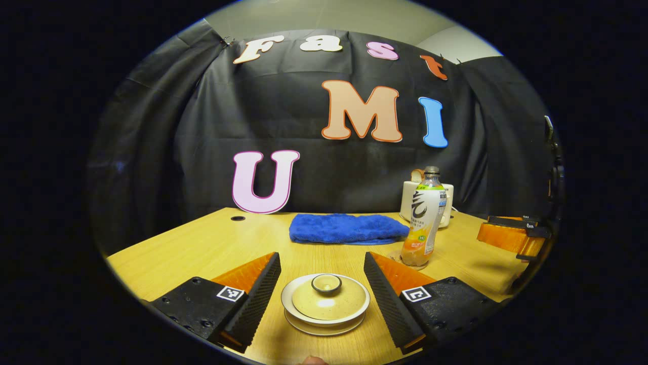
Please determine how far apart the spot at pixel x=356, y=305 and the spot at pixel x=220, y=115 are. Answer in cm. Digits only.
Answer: 99.0
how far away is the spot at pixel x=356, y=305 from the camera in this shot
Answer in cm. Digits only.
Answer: 10.6
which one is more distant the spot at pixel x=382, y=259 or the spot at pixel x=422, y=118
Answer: spot at pixel x=422, y=118
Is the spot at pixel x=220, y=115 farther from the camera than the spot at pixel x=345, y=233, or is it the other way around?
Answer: spot at pixel x=220, y=115
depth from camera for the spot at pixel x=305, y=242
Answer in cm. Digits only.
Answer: 38.9
